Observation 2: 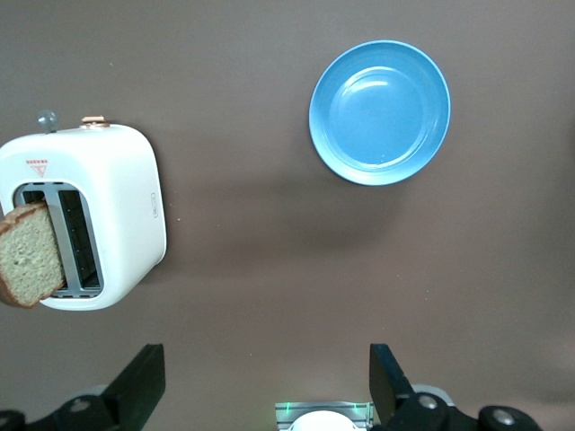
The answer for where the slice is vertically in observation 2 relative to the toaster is down.
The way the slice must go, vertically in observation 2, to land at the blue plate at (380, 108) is up.
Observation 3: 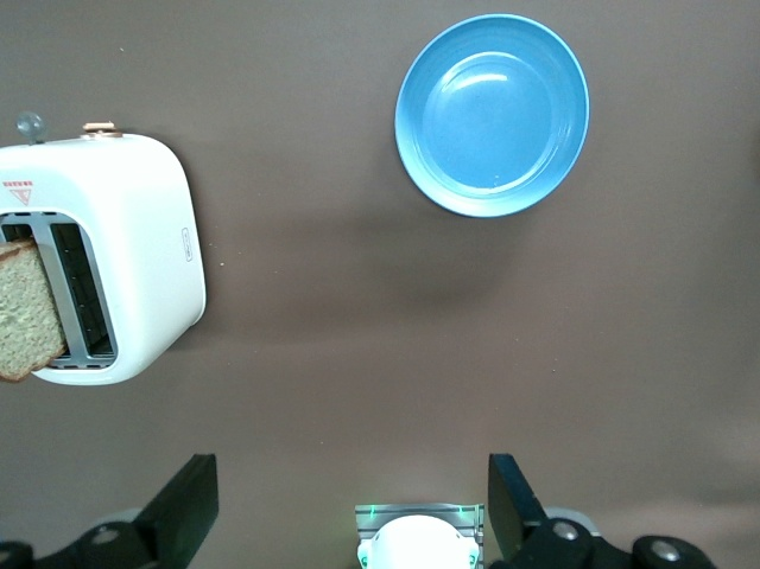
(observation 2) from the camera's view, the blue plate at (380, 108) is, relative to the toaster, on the right.
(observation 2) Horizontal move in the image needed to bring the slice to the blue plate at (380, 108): right.
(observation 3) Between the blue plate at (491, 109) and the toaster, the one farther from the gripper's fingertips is the blue plate.
